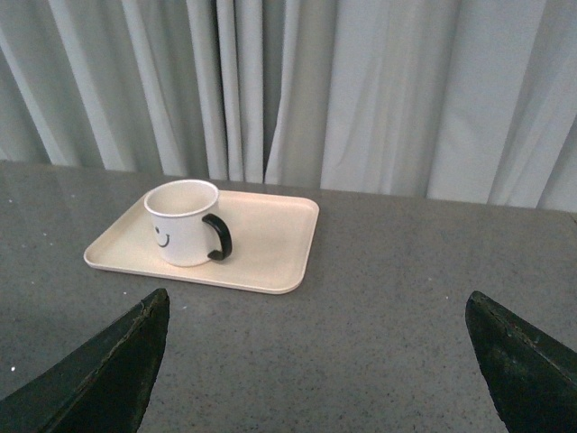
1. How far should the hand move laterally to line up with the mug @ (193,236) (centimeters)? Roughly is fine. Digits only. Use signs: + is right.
-13
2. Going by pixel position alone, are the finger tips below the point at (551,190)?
yes
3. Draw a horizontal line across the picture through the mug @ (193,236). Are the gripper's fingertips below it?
yes
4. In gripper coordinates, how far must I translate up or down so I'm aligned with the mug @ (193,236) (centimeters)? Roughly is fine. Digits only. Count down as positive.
17
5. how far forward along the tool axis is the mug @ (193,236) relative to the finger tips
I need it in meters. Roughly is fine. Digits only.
0.30
